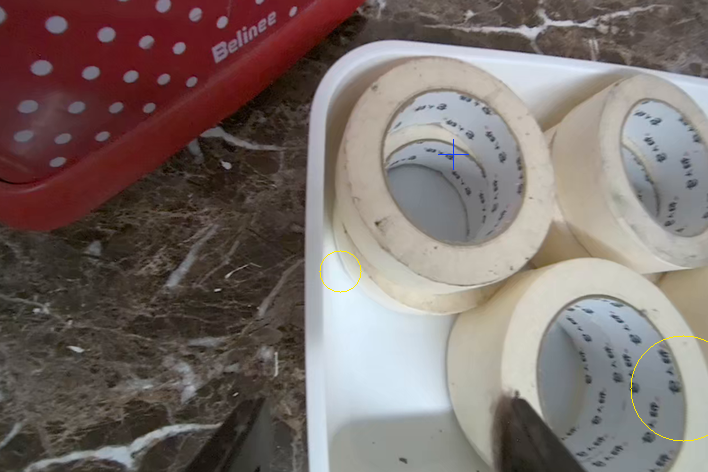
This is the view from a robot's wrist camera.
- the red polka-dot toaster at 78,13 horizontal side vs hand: Left.
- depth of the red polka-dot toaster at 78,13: 13.0 cm.
